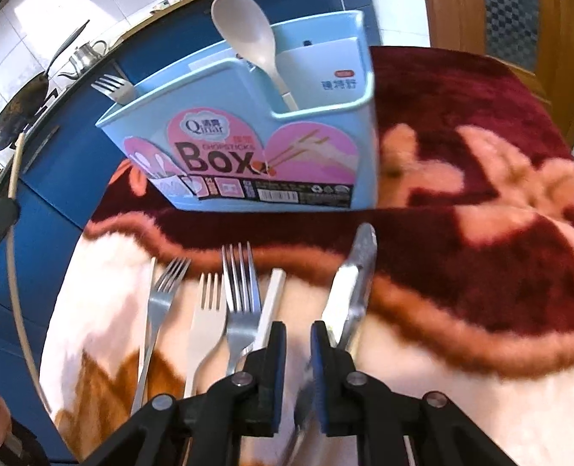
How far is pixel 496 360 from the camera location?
0.088 m

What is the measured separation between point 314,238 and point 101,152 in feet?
2.283

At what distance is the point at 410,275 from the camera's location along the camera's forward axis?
0.129 m

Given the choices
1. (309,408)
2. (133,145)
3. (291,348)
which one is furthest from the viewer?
(133,145)

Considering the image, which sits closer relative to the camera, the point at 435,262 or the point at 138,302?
the point at 435,262

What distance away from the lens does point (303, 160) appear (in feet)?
0.455

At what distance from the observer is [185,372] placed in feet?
0.464

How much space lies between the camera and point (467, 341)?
0.100 meters

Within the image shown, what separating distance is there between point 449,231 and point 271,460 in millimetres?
164

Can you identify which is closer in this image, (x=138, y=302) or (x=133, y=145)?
(x=133, y=145)

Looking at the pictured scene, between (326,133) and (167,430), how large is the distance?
0.133 m

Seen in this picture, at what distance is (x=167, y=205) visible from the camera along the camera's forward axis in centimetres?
24.5

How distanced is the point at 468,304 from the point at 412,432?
8.4 centimetres

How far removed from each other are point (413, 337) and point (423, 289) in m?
0.027

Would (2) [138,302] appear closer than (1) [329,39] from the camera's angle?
No

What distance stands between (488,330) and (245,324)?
135 millimetres

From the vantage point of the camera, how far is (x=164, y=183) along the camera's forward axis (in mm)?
197

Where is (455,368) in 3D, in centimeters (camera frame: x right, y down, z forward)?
(8.2, 6.3, 9.5)

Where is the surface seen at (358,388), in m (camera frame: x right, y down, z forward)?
(0.022, 0.047, 0.067)

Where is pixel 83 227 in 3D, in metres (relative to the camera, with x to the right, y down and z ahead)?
(-0.596, -0.037, 0.599)

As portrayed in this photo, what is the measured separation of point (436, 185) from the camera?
0.554 ft

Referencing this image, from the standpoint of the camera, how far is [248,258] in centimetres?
16.2

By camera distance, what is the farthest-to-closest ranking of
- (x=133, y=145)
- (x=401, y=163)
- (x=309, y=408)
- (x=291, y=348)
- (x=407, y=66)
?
1. (x=407, y=66)
2. (x=401, y=163)
3. (x=133, y=145)
4. (x=291, y=348)
5. (x=309, y=408)
